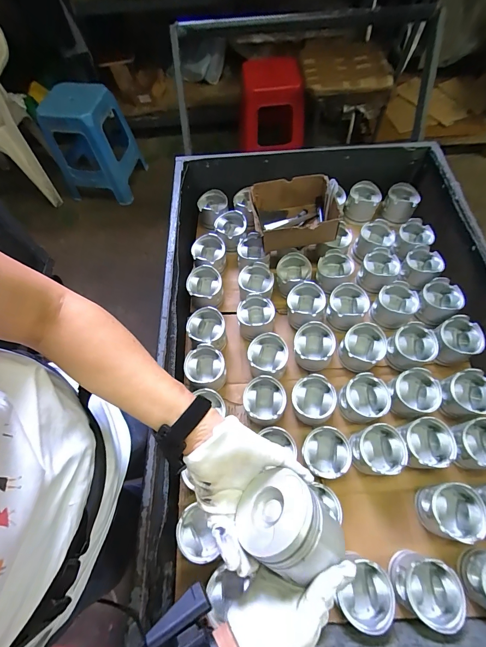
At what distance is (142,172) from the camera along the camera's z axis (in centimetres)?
182.3

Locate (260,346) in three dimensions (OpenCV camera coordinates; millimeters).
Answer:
(40, 53, 731)

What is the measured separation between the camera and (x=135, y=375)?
1.098 feet

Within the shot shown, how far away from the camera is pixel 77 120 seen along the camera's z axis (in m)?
1.401

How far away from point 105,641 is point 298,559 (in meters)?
0.983

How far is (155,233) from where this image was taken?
5.446 feet

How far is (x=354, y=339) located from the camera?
721mm

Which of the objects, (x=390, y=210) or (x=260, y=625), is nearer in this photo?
(x=260, y=625)

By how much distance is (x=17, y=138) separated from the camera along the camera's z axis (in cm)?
143.3

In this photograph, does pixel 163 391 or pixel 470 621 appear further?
pixel 470 621

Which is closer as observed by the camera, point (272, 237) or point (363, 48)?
point (272, 237)

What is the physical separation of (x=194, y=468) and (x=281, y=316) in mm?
540

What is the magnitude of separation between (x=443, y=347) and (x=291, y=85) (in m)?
1.340

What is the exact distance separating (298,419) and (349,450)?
0.444 ft

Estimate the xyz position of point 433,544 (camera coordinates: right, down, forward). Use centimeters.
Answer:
(37.4, 43.6, 61.5)

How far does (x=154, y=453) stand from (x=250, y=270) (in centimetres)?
50.5

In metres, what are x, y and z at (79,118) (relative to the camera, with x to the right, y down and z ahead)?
(-0.735, -0.924, 1.406)

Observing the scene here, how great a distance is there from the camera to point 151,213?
67.62 inches

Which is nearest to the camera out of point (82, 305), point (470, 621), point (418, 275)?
point (82, 305)

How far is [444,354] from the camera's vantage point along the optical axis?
72.4cm

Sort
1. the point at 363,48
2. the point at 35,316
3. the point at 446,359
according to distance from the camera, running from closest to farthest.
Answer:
1. the point at 35,316
2. the point at 446,359
3. the point at 363,48

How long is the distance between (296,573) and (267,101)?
5.757ft

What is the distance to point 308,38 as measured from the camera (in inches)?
56.61
